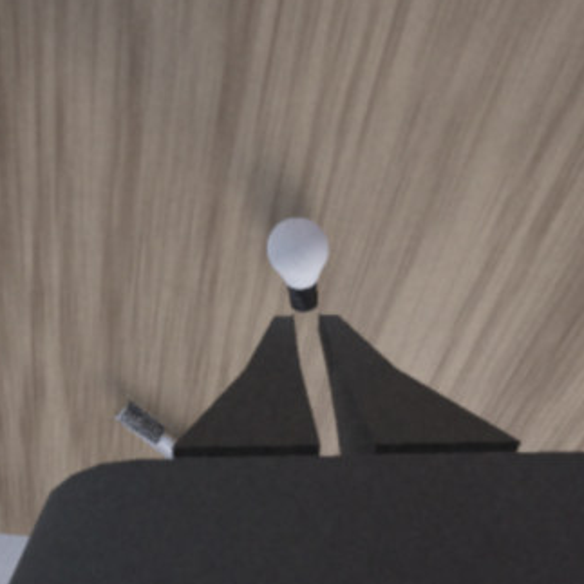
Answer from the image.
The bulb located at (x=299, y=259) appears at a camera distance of 140 millimeters.
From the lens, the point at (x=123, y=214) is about 149 millimeters away.
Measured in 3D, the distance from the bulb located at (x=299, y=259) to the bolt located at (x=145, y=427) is 121 millimeters.
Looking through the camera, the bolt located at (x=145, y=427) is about 203 millimeters away.
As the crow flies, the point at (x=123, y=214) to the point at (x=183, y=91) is 54 millimeters.
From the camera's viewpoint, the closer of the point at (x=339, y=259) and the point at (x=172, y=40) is the point at (x=172, y=40).
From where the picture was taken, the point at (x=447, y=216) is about 160 millimeters away.
